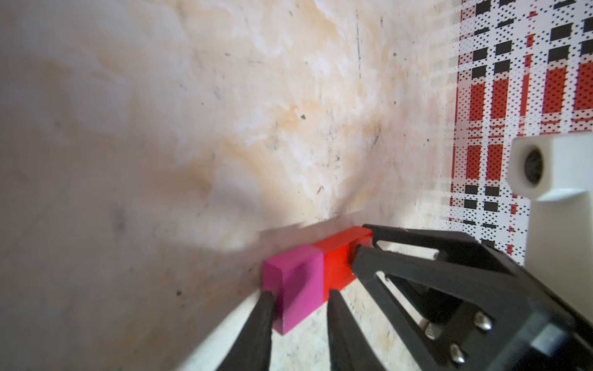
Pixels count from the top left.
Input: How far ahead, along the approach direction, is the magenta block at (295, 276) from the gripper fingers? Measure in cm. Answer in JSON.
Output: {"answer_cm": 0.9}
